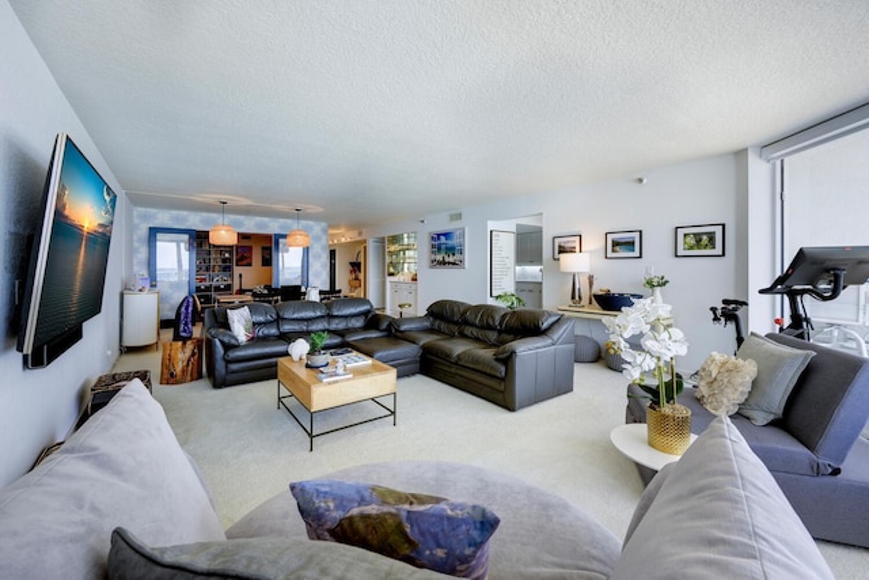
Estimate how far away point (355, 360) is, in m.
3.271
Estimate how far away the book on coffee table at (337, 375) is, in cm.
285.4
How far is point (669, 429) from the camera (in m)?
1.750
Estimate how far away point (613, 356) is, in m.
4.516
